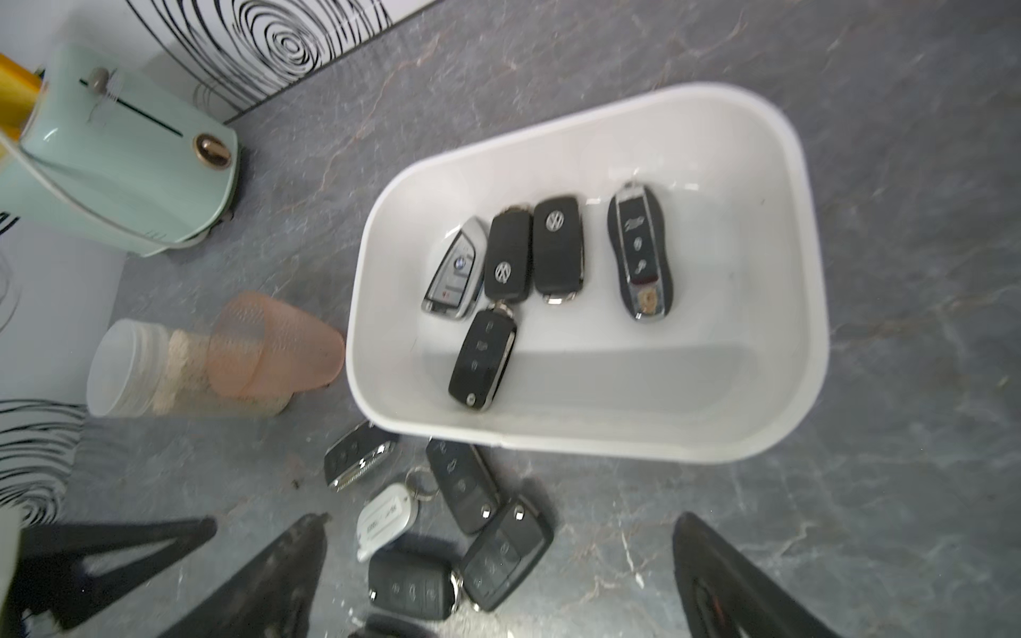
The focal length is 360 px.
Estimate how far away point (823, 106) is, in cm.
20.3
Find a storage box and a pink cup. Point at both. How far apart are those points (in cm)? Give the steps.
Storage box: at (801, 330), depth ≈ 13.9 cm
Pink cup: at (277, 349), depth ≈ 26.0 cm
Difference in the image plane ≈ 27.9 cm
Depth difference = 26.0 - 13.9 = 12.1 cm
Total distance = √(difference in the image plane² + depth difference²) = √(27.9² + 12.1²) = 30.4 cm
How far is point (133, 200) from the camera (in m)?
0.392
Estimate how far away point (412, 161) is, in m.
0.342
